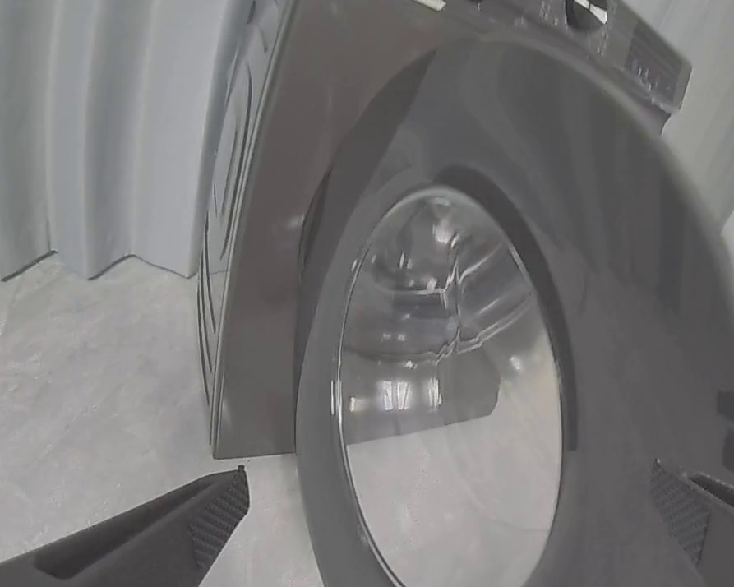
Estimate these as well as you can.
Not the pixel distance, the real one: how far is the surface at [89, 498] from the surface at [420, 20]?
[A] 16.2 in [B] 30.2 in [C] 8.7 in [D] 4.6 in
B
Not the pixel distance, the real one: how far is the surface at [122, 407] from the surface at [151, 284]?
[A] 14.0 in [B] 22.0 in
A
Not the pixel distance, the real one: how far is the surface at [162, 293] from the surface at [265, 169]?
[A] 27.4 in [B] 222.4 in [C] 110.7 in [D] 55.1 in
A
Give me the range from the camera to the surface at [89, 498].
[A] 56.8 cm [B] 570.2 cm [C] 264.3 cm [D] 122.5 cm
A
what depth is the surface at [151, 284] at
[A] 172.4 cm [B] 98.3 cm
B
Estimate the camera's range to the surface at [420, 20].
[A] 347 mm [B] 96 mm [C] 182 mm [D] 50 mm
A
